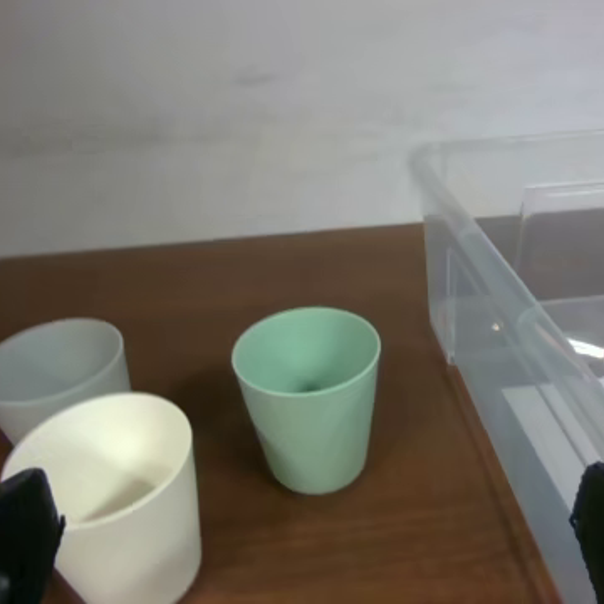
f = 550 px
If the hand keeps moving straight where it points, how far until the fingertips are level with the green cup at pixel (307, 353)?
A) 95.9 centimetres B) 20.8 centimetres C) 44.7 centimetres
B) 20.8 centimetres
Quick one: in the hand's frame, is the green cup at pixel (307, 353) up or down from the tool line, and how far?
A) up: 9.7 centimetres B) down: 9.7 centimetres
B) down: 9.7 centimetres
